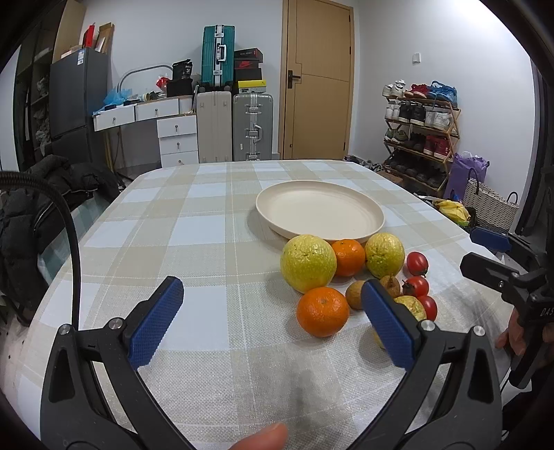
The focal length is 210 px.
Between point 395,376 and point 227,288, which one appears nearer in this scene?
point 395,376

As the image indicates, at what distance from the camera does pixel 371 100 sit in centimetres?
229.7

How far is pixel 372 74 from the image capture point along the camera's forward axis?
83.84 inches

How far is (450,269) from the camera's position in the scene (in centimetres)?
24.0

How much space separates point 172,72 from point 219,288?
7.479 feet

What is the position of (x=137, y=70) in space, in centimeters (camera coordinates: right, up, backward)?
(-145.3, 159.6, -155.1)

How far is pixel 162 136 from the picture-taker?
1.809 m

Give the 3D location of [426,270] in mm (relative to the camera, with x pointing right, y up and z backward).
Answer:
(209, -72, -225)

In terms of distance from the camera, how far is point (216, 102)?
1.765 m

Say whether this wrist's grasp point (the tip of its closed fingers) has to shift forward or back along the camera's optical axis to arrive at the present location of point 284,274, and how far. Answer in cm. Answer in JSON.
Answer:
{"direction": "forward", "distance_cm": 8.3}

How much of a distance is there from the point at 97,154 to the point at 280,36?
243.8cm

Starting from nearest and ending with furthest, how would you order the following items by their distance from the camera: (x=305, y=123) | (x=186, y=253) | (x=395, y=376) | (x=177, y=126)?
(x=395, y=376) → (x=186, y=253) → (x=177, y=126) → (x=305, y=123)

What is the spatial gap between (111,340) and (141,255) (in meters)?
0.249

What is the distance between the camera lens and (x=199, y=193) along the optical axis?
0.462m

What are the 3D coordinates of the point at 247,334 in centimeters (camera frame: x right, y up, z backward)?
(-2.2, -10.8, -17.5)

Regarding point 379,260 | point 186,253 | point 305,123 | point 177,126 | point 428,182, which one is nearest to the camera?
point 379,260

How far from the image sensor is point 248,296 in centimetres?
21.8

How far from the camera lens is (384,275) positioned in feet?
0.730

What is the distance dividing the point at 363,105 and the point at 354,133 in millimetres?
469

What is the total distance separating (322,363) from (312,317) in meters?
0.045

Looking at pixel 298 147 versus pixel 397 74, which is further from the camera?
pixel 298 147

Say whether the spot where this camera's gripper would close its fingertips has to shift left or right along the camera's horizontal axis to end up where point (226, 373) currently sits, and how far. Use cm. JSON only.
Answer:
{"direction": "left", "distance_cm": 3.6}

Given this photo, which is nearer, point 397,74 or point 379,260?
point 379,260

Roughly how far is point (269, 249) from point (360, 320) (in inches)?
6.17

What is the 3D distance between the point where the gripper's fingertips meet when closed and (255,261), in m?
0.144

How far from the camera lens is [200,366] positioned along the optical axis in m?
0.140

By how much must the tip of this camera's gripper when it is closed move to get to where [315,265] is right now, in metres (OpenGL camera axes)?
(0.043, -0.011, -0.069)
